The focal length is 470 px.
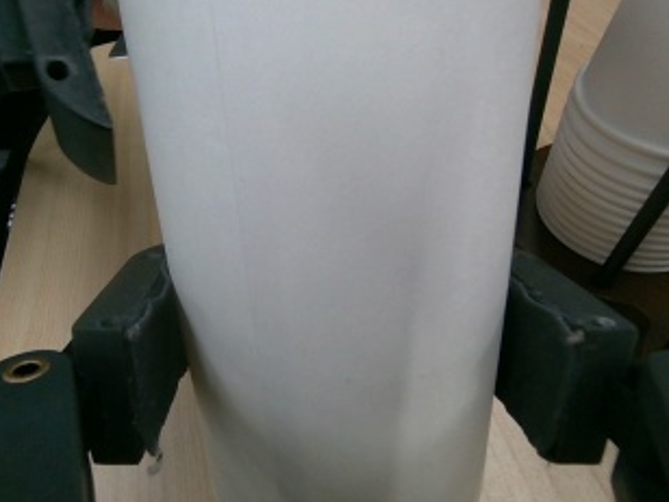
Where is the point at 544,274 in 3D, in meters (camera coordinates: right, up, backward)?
(0.036, -0.004, -0.085)

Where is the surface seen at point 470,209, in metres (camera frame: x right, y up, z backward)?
(0.017, 0.005, -0.063)

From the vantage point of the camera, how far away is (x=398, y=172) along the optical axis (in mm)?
57

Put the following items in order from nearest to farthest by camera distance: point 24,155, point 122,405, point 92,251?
1. point 122,405
2. point 92,251
3. point 24,155

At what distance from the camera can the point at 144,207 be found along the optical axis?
283mm

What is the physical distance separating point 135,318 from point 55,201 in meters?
0.279

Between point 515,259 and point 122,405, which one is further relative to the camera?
point 515,259

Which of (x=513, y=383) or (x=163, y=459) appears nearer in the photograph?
(x=513, y=383)

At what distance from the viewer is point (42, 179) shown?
30.8 cm

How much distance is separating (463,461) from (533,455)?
0.120m

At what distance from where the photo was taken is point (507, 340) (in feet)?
0.280

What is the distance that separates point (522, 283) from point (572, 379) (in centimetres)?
1.8

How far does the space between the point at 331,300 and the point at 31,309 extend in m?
0.244

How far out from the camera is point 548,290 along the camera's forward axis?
0.080 meters

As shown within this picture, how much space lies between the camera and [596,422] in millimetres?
73

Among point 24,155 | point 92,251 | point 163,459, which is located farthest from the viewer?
point 24,155

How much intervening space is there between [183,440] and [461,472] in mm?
146

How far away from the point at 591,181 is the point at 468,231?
15.9 centimetres

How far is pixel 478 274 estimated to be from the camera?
69mm

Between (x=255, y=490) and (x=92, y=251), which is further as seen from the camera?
(x=92, y=251)

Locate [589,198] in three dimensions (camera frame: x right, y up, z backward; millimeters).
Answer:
(103, 21, -202)

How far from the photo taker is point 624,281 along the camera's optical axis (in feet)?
0.700

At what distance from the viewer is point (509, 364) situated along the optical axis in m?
0.085
